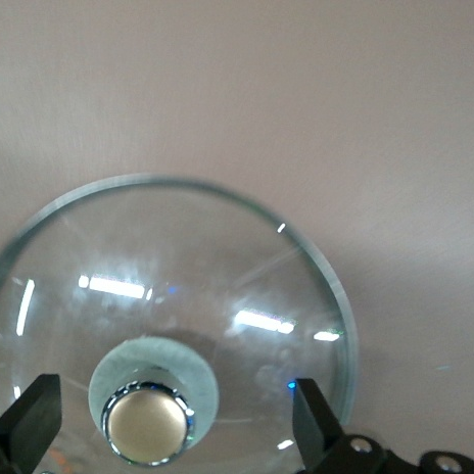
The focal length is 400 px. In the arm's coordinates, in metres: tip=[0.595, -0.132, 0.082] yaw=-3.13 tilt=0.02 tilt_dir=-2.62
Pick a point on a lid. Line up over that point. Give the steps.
Lid: at (177, 305)
Going straight down, the gripper lands at: (180, 371)
Offset right in the image ~ -0.003 m
Offset up in the image ~ 0.022 m
Image right, in the arm's axes = (cos(yaw), sin(yaw)) = (cos(-3.13), sin(-3.13)) = (-1.000, -0.012)
Image up, in the arm's axes = (-sin(yaw), cos(yaw)) = (0.012, -1.000)
Move = offset right * image right + offset up * image up = -0.003 * (-1.000, -0.012) + 0.022 * (0.012, -1.000) = (0.003, -0.022) m
New position = tip + move = (0.595, -0.132) + (0.003, -0.022) = (0.598, -0.154) m
Length of the move = sqrt(0.003**2 + (-0.022)**2) = 0.022 m
Lined up before moving (within 0.02 m)? 0.022 >= 0.02, so no
